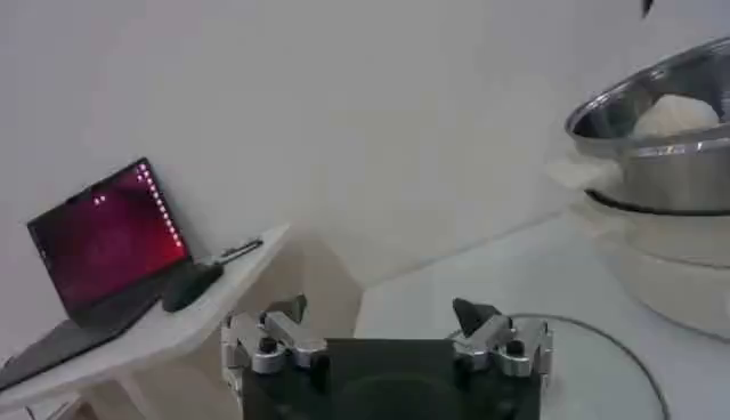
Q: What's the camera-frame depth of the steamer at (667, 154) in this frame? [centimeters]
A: 29.8
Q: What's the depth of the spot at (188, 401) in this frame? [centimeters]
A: 98.7
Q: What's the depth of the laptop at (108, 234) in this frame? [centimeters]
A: 84.2
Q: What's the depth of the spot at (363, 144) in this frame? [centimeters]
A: 71.0
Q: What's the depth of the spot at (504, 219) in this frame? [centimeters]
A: 71.4
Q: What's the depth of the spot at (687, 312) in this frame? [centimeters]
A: 36.4
